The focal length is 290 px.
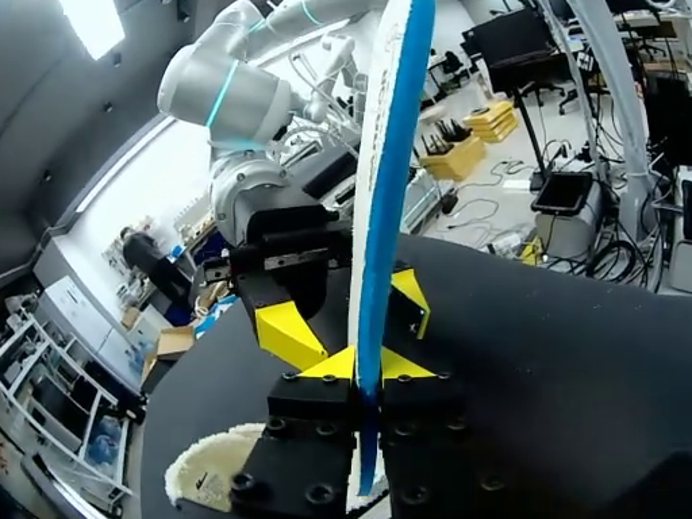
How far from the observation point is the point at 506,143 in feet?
6.790

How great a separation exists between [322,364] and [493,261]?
0.784 ft

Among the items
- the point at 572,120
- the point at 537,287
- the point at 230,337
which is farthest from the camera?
the point at 572,120

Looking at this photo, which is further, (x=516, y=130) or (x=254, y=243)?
(x=516, y=130)

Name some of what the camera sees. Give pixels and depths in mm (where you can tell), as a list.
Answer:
- insole (387, 158): 64 mm
- shoe (211, 471)

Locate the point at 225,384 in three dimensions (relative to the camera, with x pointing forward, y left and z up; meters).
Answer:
(0.403, 0.198, -0.203)

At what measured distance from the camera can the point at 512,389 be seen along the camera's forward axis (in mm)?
166

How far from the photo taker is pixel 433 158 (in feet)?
6.780

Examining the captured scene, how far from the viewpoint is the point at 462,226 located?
5.401 feet

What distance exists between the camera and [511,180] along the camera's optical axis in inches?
65.26

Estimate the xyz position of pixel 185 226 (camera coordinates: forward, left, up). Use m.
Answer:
(4.148, 2.637, 0.509)

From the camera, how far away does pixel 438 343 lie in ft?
0.794

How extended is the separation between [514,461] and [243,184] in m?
0.317

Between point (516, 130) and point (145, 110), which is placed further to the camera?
point (145, 110)

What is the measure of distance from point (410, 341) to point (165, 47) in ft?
14.807

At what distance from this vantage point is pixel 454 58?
4.869 meters

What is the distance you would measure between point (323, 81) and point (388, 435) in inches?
57.21

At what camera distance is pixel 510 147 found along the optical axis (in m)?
1.975
